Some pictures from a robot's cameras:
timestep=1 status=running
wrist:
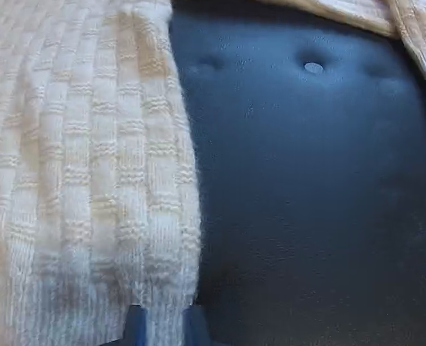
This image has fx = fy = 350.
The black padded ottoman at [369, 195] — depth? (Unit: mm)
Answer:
189
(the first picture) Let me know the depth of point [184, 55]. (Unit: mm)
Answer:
247
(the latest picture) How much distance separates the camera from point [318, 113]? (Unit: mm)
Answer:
218
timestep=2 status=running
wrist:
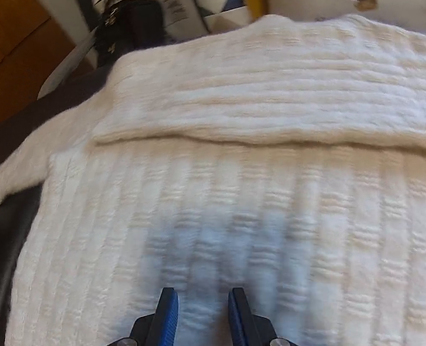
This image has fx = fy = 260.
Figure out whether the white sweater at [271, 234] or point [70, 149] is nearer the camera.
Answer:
white sweater at [271, 234]
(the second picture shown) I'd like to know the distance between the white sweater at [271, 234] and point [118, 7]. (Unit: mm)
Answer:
805
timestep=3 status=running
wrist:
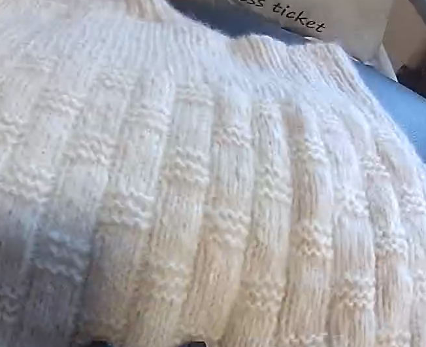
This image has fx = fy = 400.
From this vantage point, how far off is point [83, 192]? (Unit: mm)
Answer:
126
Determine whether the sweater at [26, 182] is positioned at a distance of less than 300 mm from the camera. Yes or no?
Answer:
Yes.
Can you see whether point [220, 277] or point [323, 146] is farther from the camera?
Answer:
point [323, 146]
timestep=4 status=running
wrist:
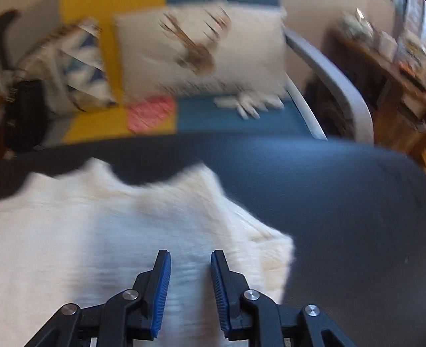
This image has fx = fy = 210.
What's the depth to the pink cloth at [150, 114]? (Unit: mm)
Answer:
553
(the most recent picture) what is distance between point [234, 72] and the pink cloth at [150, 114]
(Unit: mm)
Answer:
267
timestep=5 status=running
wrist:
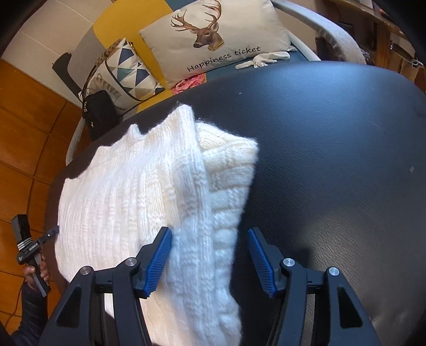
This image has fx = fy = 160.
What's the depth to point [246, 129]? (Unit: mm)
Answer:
146
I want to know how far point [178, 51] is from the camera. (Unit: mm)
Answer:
428
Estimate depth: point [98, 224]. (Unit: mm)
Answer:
159
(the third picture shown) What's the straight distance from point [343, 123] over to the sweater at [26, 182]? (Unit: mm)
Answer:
148
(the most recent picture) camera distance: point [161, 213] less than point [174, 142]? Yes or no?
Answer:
Yes.
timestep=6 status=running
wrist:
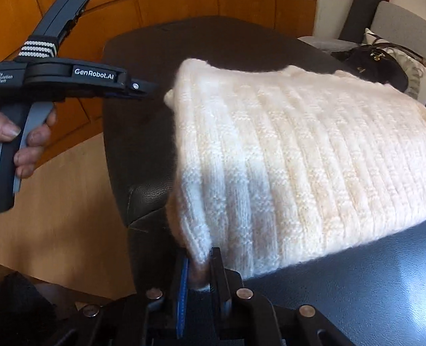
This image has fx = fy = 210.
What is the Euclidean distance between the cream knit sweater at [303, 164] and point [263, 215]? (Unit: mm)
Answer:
43
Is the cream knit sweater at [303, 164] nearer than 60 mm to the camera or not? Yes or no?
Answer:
No.
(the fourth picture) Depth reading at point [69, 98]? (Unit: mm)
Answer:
525
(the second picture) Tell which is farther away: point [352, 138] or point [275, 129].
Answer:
point [275, 129]
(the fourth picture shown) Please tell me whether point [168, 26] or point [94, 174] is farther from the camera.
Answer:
point [168, 26]
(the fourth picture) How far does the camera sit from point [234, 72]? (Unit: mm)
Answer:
529
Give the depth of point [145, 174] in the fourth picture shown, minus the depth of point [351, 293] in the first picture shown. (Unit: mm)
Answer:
47
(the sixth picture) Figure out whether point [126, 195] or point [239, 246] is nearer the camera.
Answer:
point [239, 246]
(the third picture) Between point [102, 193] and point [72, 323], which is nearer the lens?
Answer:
point [72, 323]
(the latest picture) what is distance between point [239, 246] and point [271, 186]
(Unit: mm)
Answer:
37
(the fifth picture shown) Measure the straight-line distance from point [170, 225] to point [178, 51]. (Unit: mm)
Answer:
595
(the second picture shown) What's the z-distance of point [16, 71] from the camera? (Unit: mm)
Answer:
938
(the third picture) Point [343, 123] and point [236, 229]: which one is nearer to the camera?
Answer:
point [236, 229]
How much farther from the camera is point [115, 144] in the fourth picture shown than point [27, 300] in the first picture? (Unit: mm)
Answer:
95
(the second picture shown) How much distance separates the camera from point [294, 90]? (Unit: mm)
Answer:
179
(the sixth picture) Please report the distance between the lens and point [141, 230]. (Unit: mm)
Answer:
147
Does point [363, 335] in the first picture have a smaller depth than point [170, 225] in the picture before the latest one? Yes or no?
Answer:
No.
